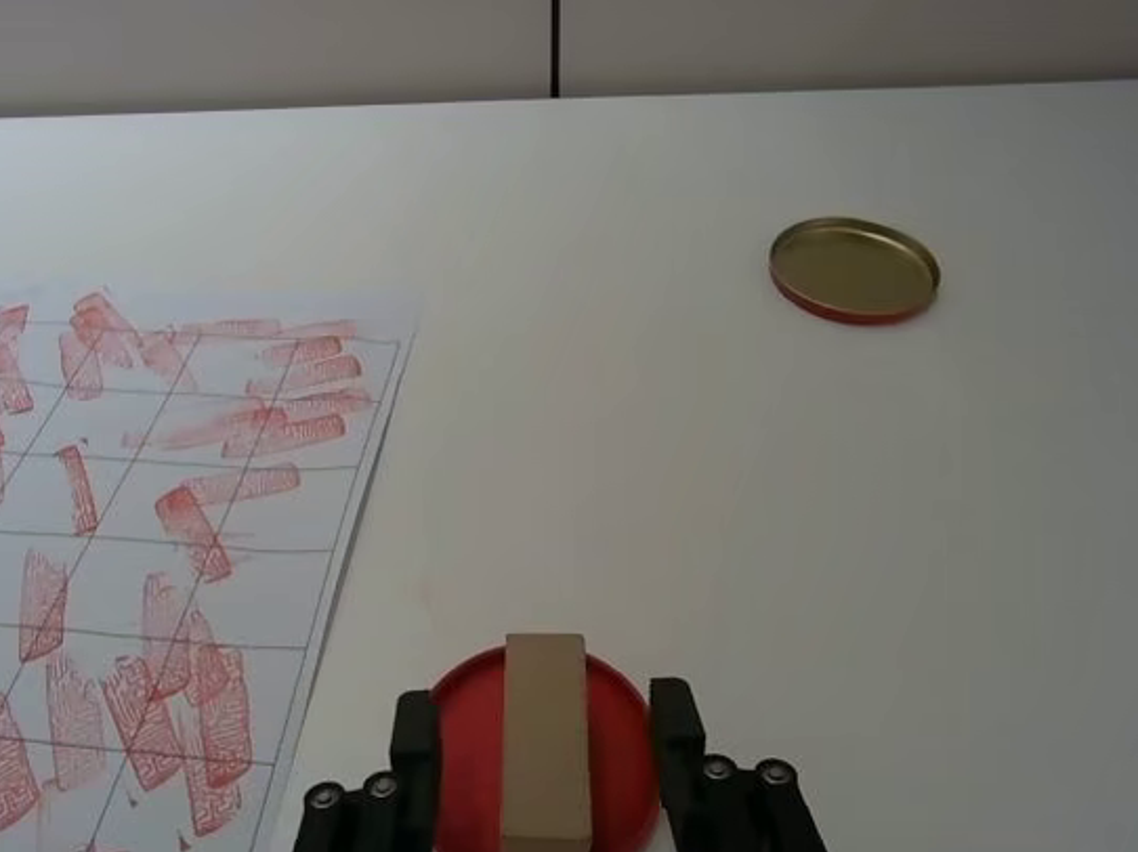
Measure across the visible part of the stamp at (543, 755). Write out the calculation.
Actual size ~ 1.7 cm
Edge pixels: (502, 755), (588, 755)
Apparent size = 588 - 502 = 86 px
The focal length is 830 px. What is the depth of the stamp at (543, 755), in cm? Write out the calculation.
Depth = focal length * actual size / apparent size = 830 * 1.7 / 86 = 16.4 cm
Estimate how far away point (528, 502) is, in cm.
27.0
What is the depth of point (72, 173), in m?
0.384
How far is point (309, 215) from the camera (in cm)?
36.2
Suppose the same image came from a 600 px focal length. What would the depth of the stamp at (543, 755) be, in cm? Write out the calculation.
Depth = focal length * actual size / apparent size = 600 * 1.7 / 86 = 11.9 cm
